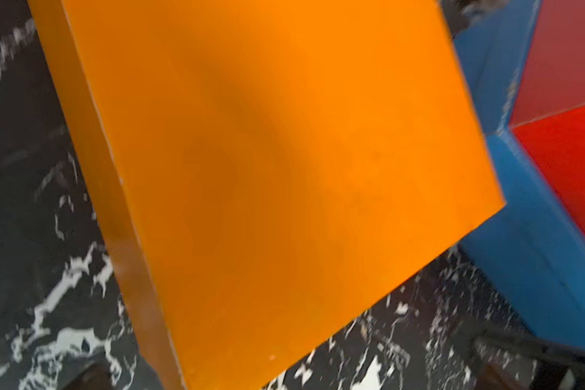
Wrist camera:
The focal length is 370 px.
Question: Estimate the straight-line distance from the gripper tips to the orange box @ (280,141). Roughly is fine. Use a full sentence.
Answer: Right now, the orange box is 106 mm from the gripper tips.

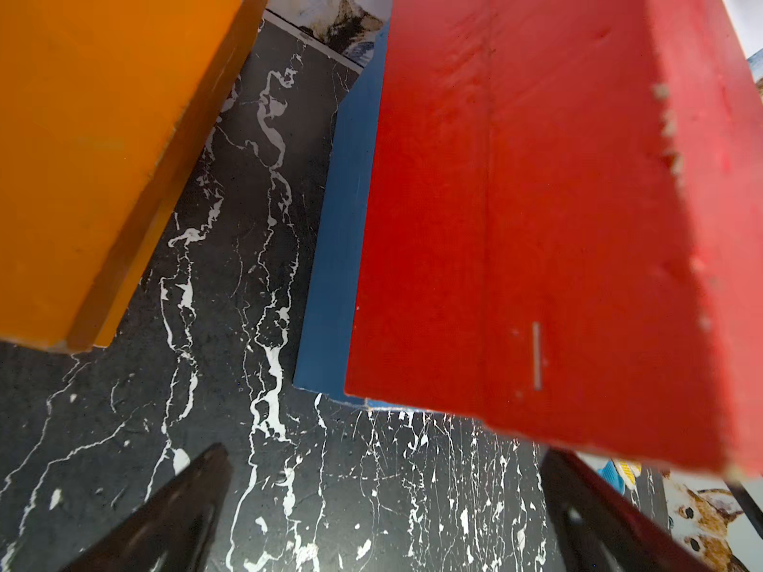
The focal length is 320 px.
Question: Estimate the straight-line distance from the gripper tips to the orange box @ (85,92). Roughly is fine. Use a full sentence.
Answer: Right now, the orange box is 149 mm from the gripper tips.

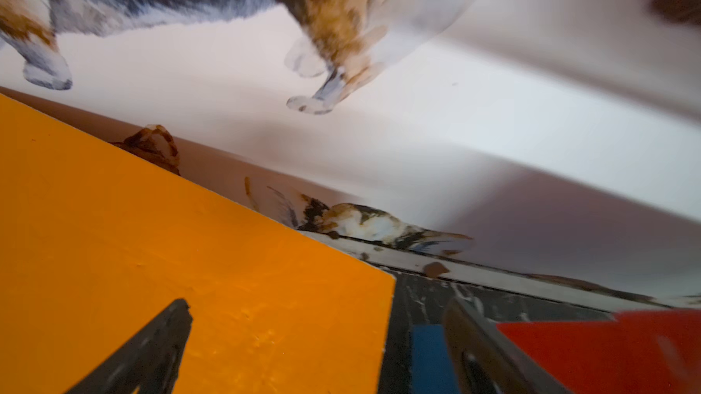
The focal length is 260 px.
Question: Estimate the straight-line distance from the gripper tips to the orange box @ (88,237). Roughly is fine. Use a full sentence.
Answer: Right now, the orange box is 153 mm from the gripper tips.

